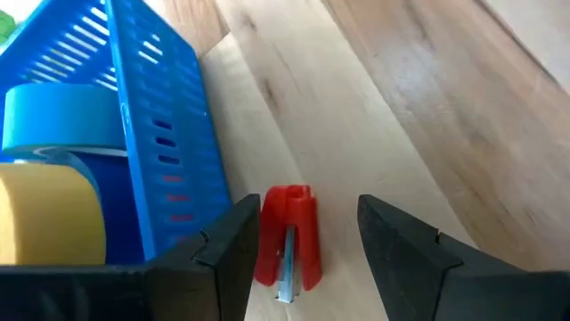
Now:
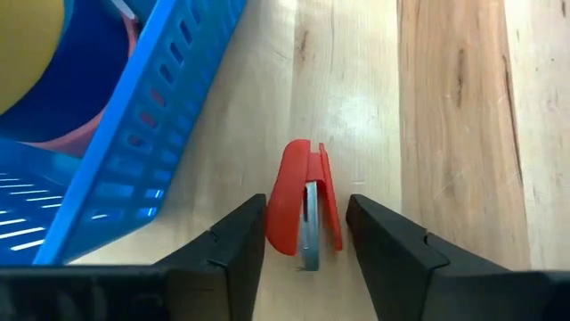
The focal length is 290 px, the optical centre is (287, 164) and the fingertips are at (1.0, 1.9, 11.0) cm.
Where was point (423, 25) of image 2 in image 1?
[355, 3]
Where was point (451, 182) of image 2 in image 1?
[474, 128]
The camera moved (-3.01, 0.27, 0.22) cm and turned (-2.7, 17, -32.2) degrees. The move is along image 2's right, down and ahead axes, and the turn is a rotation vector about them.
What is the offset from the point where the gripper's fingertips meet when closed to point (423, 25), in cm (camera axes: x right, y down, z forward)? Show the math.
In image 1: (355, 3)
Lens distortion: small
Without the rotation = (355, 3) rotated by (2.7, -17, 32.2) degrees = (348, 33)
Parallax in x = 348 - 423 = -75 px
Pixels from centre = 348 - 287 = 61 px
Depth = (focal length · move right - pixels from centre · move ahead) / parallax = (290 · (-3.01) - 61 · 0.22) / (-75) = (-872.9 - 13.42) / (-75) = -886.32 / (-75) = 11.8 cm
Right of the camera = (x - centre x) · depth / focal length = (423 - 287) · 11.8 / 290 = 5.5 cm
Down from the camera = (y - centre y) · depth / focal length = (25 - 164) · 11.8 / 290 = -5.7 cm
Offset = (right, down, depth) - fingertips = (5.5, -5.7, 11.8) - (1.0, 1.9, 11.0) = (4.5, -7.6, 0.8) cm
Between the fingers? no
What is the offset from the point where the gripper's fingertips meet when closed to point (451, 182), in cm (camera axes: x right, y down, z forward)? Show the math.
In image 1: (474, 128)
Lens distortion: small
Without the rotation = (474, 128) rotated by (2.7, -17, 32.2) degrees = (368, 190)
Parallax in x = 368 - 451 = -83 px
Pixels from centre = 368 - 287 = 81 px
Depth = (focal length · move right - pixels from centre · move ahead) / parallax = (290 · (-3.01) - 81 · 0.22) / (-83) = (-872.9 - 17.82) / (-83) = -890.72 / (-83) = 10.7 cm
Right of the camera = (x - centre x) · depth / focal length = (451 - 287) · 10.7 / 290 = 6.1 cm
Down from the camera = (y - centre y) · depth / focal length = (182 - 164) · 10.7 / 290 = 0.7 cm
Offset = (right, down, depth) - fingertips = (6.1, 0.7, 10.7) - (1.0, 1.9, 11.0) = (5.1, -1.2, -0.3) cm
Between the fingers? no
